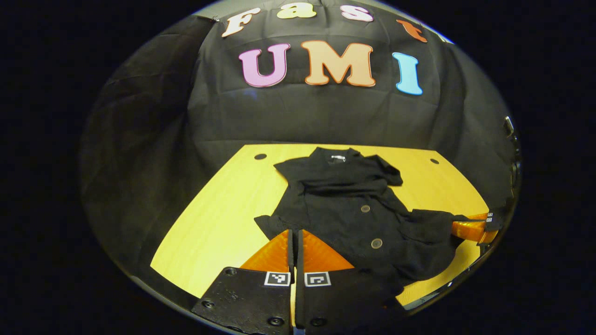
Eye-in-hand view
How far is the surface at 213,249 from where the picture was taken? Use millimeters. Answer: ~217 millimeters
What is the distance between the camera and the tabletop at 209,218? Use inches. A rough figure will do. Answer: ~11 inches
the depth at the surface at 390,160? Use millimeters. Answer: ~529 millimeters
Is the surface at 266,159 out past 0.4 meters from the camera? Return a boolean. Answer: true
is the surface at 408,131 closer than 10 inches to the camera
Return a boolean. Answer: false
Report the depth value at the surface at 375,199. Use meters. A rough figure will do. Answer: ~0.30 meters
